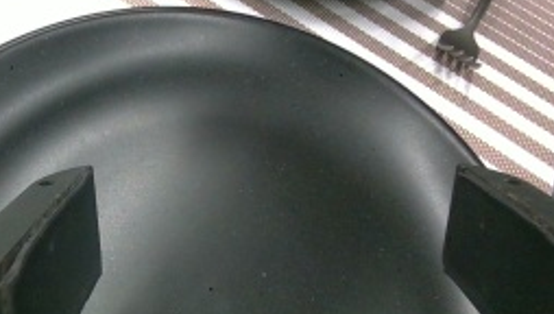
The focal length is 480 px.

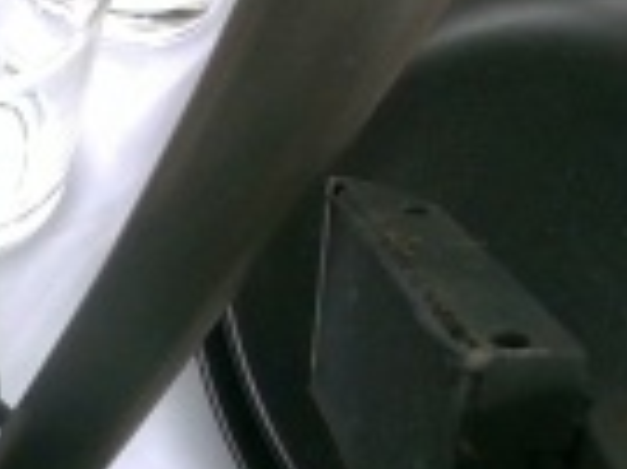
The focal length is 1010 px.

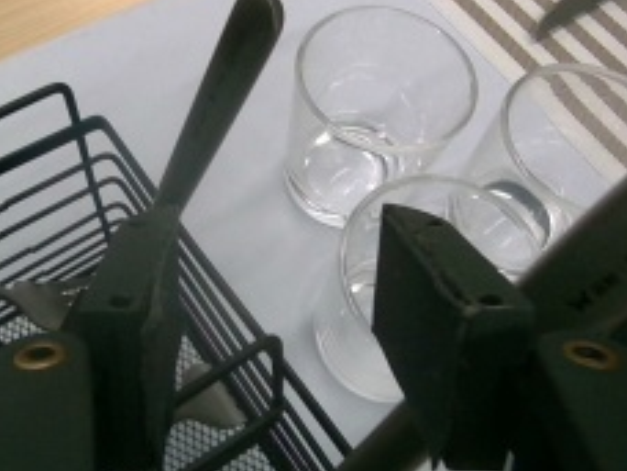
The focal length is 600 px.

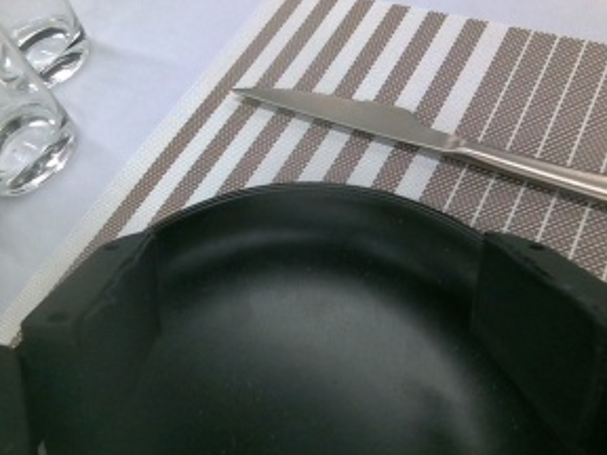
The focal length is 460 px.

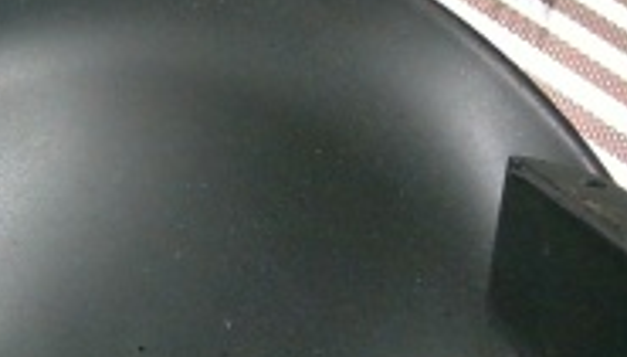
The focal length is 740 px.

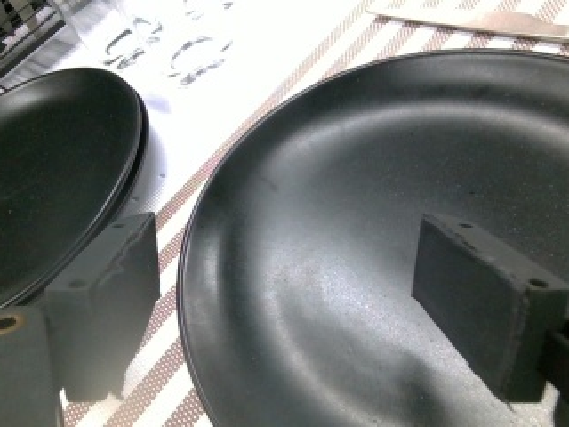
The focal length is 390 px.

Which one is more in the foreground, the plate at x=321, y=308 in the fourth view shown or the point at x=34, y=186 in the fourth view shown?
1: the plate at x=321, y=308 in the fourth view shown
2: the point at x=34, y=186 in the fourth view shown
1
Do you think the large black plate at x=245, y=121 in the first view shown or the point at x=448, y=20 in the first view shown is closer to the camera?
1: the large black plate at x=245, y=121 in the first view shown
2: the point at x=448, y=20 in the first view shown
1
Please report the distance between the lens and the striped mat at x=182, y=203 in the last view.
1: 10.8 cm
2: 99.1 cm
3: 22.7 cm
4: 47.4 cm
3
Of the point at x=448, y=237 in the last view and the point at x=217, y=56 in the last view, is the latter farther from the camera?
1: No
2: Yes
2
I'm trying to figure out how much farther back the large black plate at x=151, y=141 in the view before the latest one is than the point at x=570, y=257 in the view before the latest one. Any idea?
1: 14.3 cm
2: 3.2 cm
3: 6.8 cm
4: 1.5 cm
3
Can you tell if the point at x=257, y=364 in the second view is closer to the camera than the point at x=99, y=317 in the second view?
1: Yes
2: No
2
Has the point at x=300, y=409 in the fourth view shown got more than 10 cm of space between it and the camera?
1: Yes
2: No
1
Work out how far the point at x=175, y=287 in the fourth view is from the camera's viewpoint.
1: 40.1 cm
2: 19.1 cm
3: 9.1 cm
2
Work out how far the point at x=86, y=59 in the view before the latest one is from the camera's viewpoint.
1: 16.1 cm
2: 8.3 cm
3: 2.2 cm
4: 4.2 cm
1
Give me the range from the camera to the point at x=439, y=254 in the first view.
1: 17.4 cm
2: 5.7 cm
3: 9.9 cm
1
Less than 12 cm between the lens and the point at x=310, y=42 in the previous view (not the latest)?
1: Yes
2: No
2
